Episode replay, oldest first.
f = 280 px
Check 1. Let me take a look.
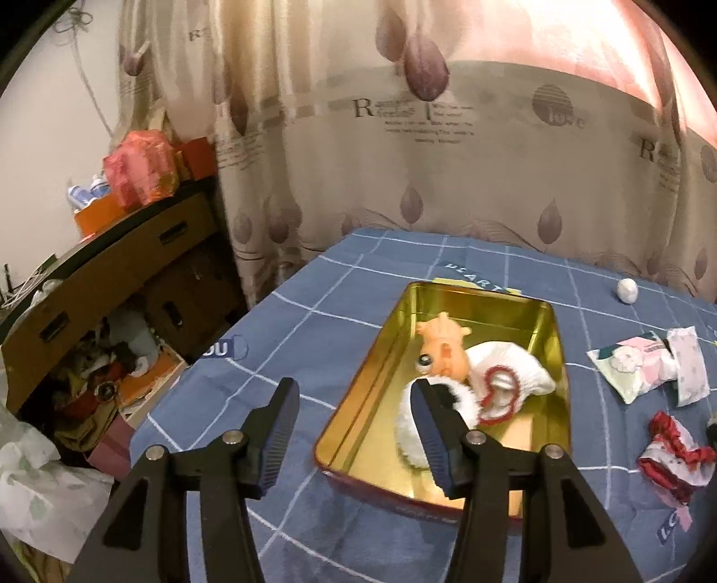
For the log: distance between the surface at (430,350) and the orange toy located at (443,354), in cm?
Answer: About 1.6 cm
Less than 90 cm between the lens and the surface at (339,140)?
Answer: Yes
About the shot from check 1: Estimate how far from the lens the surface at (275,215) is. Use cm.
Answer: About 66.9 cm
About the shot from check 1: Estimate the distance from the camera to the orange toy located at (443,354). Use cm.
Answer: About 21.6 cm
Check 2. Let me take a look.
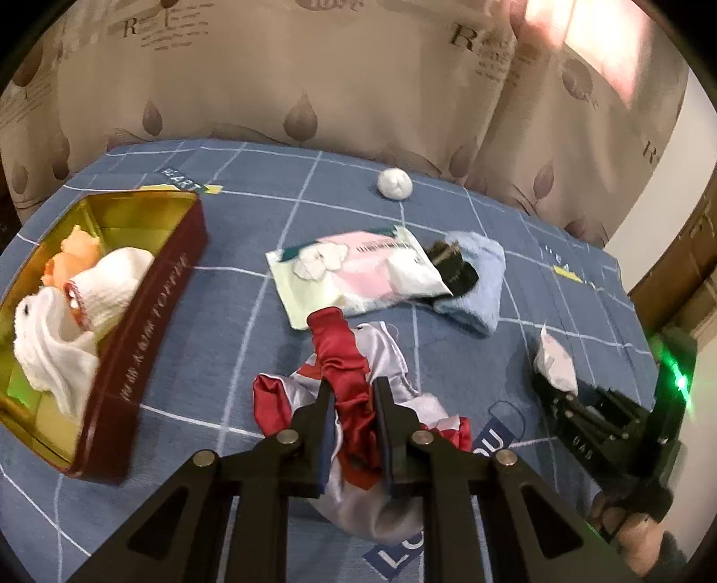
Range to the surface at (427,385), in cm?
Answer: About 18.9 cm
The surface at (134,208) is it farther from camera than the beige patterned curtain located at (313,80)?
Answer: No
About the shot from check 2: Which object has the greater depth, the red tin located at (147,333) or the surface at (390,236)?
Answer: The surface at (390,236)
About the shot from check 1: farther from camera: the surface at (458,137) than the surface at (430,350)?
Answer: Yes
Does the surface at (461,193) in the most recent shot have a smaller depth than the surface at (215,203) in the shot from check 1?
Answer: Yes
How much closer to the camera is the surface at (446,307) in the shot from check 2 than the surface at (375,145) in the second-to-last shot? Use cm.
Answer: 24.4 cm
